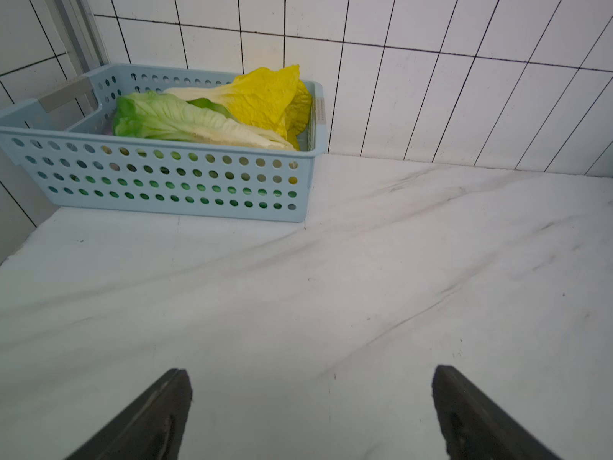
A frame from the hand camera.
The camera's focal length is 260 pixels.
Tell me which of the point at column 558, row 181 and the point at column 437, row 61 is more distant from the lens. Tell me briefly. The point at column 558, row 181, by depth.
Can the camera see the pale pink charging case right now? No
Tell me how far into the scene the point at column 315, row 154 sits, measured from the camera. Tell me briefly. Estimated at 227mm.
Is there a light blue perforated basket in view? Yes
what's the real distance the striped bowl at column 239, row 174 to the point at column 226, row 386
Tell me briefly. I can't answer that: there isn't a striped bowl in the photo.
